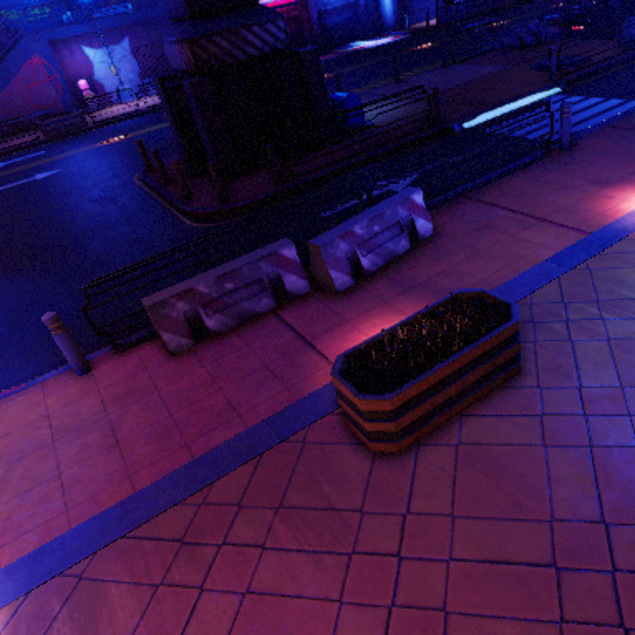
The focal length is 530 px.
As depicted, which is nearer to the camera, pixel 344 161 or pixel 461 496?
pixel 461 496

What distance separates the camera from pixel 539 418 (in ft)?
18.1

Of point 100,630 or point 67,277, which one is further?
point 67,277

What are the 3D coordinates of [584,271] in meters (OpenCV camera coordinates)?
(4.07, -0.70, 7.63)

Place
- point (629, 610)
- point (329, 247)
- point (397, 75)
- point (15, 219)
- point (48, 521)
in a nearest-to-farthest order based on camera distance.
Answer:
1. point (629, 610)
2. point (48, 521)
3. point (329, 247)
4. point (15, 219)
5. point (397, 75)

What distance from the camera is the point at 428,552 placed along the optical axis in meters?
4.60

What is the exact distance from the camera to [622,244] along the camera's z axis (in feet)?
26.2

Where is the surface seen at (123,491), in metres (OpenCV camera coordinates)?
(-2.14, 1.97, 6.26)

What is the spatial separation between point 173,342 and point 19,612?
391 centimetres

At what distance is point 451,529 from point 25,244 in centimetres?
1470

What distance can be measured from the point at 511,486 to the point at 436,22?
4110 centimetres

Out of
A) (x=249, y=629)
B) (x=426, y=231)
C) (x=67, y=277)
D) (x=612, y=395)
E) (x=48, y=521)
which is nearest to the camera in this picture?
(x=249, y=629)

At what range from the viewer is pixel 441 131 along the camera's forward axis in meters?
15.7

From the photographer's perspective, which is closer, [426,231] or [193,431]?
[193,431]

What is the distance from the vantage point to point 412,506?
504 centimetres

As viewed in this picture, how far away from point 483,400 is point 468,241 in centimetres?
416

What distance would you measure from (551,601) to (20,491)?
5981mm

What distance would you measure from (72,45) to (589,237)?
35.3 metres

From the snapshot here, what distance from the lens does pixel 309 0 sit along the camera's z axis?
128ft

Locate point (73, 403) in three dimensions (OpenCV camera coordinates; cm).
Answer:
(-341, 124, 802)

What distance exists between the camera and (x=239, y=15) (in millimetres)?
15359

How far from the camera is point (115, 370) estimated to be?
850cm

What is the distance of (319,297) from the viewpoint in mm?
8883
